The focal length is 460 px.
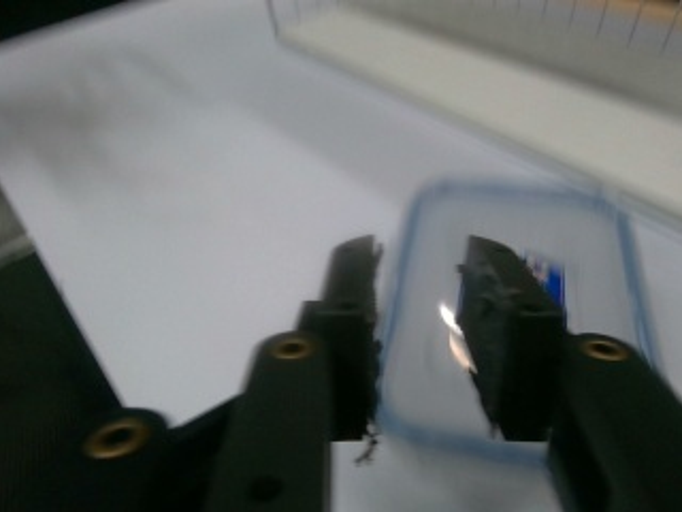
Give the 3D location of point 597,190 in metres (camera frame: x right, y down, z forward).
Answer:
(0.149, -0.038, 0.257)

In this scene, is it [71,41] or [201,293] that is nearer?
[201,293]

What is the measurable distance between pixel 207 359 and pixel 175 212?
11.8 centimetres

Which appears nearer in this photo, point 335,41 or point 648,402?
point 648,402

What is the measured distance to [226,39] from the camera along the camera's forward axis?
480 mm

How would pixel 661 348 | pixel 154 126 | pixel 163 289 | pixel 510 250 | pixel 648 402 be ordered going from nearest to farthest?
pixel 648 402 → pixel 510 250 → pixel 661 348 → pixel 163 289 → pixel 154 126

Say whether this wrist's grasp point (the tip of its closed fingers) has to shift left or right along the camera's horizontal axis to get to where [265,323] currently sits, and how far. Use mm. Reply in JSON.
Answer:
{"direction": "left", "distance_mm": 54}

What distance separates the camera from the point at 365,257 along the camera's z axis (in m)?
0.103

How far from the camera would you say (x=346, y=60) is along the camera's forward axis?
387 millimetres

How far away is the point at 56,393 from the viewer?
22.8cm

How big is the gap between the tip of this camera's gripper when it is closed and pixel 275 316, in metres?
0.138

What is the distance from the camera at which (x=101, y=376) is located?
0.233 metres

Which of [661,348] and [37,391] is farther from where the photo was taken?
[37,391]

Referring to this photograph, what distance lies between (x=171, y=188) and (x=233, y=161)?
0.046 m

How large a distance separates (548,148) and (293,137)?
17.8 centimetres

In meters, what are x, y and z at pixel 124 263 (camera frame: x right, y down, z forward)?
(-0.126, 0.004, 0.280)

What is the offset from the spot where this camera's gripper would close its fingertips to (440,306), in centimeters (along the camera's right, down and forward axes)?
(3.2, 1.8, 11.5)

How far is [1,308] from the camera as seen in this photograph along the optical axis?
0.271 m

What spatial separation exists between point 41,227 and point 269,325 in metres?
0.184

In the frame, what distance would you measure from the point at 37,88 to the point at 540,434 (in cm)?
53.0

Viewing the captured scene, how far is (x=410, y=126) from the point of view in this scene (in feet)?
1.096

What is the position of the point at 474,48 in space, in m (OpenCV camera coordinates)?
(0.109, -0.170, 0.371)

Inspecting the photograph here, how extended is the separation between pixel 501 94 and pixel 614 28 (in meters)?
0.144

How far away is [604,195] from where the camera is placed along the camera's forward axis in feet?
0.837

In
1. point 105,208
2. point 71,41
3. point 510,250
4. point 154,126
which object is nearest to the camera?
point 510,250

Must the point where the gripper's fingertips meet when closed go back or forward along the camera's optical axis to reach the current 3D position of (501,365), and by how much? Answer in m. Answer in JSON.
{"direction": "back", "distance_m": 0.036}

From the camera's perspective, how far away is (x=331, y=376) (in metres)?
0.076
